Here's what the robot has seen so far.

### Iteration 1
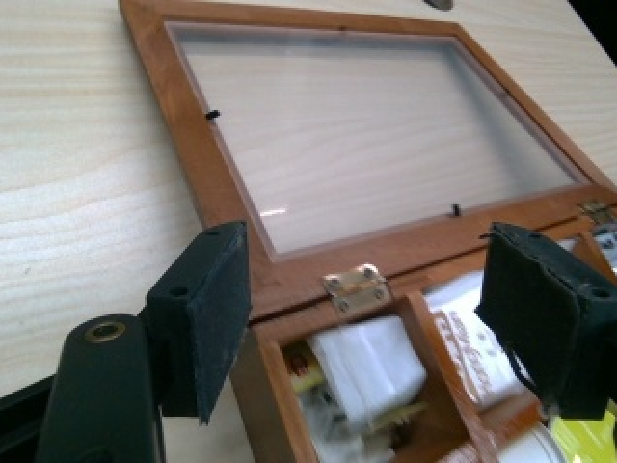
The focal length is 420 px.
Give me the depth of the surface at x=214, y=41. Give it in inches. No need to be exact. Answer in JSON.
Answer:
{"estimate_in": 10}

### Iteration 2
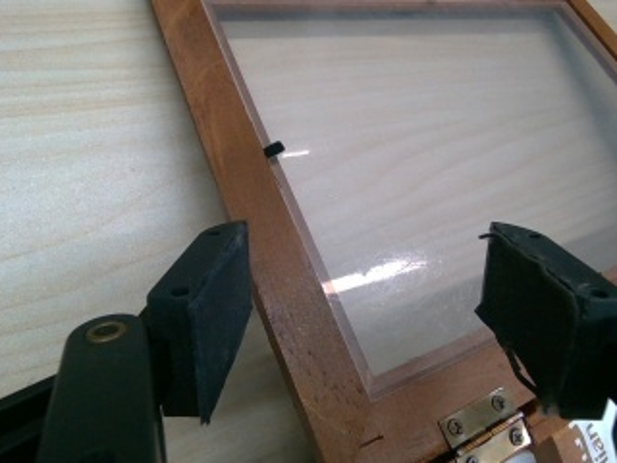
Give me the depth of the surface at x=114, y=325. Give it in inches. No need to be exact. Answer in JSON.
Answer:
{"estimate_in": 3}
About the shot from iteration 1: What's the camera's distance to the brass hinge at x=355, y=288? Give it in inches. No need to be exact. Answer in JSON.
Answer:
{"estimate_in": 6}

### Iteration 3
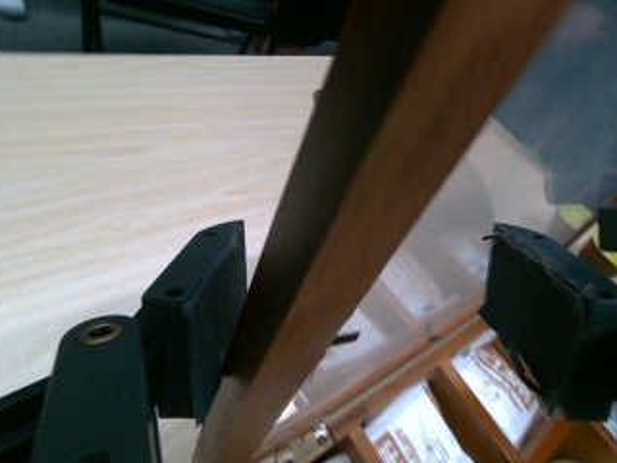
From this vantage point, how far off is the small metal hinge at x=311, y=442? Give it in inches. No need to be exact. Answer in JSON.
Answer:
{"estimate_in": 7}
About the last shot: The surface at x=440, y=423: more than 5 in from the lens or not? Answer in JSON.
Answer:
{"estimate": true}
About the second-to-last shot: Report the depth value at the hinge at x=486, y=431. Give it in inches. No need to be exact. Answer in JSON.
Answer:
{"estimate_in": 4}
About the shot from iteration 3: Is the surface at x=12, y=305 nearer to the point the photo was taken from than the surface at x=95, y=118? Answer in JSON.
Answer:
{"estimate": true}
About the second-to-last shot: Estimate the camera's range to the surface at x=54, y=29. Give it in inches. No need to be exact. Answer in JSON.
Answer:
{"estimate_in": 6}
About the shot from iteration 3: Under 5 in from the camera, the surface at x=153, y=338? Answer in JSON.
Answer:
{"estimate": true}
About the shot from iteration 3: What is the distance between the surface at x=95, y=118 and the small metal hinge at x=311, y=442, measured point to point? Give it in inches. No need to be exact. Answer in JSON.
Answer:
{"estimate_in": 10}
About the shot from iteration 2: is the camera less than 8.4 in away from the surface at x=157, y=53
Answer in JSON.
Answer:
{"estimate": true}
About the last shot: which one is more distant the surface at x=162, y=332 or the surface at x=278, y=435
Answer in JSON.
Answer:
{"estimate": "surface at x=278, y=435"}
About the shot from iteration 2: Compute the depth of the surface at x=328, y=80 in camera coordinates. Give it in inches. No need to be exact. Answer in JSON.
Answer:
{"estimate_in": 7}
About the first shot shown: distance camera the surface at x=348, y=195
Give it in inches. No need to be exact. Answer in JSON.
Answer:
{"estimate_in": 9}
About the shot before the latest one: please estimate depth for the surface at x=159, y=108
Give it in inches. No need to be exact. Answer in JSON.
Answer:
{"estimate_in": 6}
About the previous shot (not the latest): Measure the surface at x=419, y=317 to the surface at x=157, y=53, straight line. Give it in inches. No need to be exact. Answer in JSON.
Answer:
{"estimate_in": 6}
